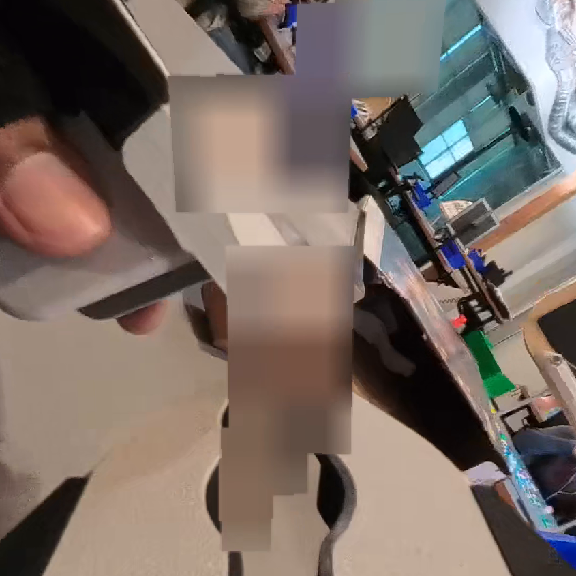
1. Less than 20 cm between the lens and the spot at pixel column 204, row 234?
Yes
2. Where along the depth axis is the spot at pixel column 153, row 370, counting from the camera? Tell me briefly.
Around 26.7 cm.
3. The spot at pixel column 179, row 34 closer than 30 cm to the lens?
No
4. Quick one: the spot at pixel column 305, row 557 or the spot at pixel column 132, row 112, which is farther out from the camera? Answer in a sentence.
The spot at pixel column 305, row 557 lies farther out.
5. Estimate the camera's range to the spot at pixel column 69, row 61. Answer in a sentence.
I'd say 11.0 cm.
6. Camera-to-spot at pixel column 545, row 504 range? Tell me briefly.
Depth: 216.3 cm.
